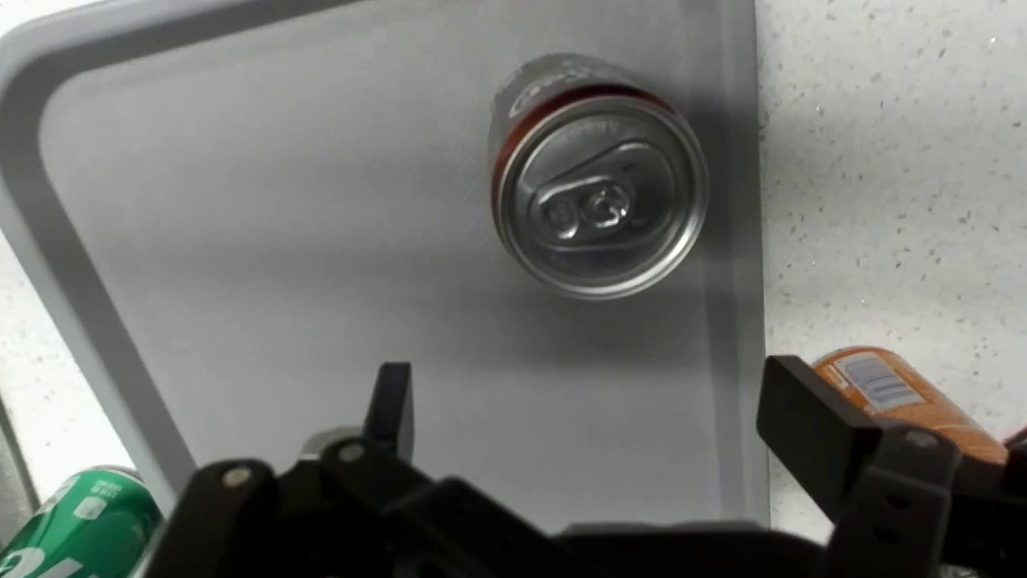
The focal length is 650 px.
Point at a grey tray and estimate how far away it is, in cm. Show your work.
Location: (228, 147)
Opposite edges: (24, 265), (761, 265)
Apparent span = 761 − 24 = 737 px
True span ≈ 31.4 cm
Distance from the camera = focal length × true span ÷ apparent span = 650 × 31.4 ÷ 737 = 27.7 cm
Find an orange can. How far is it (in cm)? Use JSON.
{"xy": [867, 371], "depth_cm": 29.7}
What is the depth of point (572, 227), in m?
0.172
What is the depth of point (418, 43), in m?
0.248
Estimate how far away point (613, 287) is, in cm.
18.1
